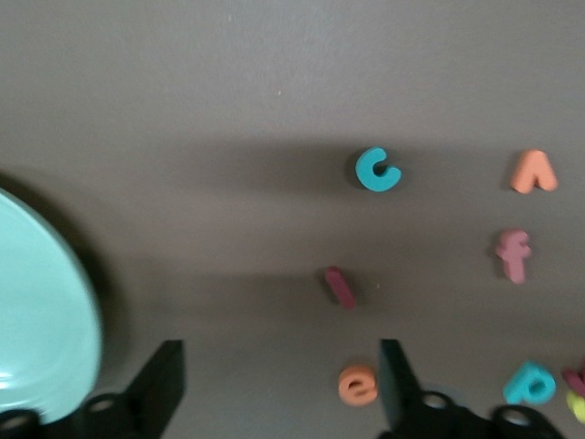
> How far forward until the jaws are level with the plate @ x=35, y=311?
roughly 3.5 in
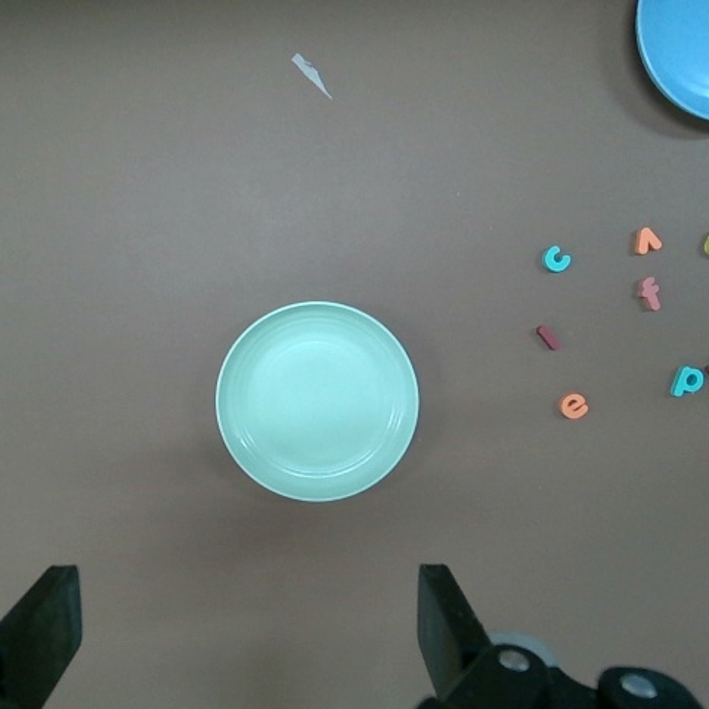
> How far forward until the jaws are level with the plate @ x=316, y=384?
roughly 16.3 in
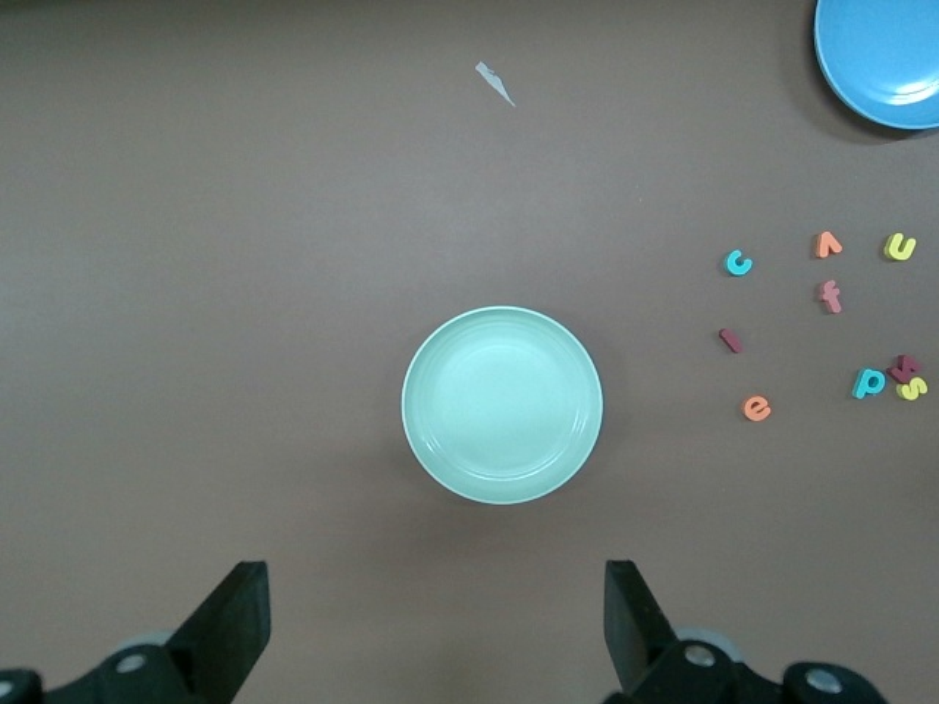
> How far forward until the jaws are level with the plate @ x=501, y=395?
roughly 16.3 in
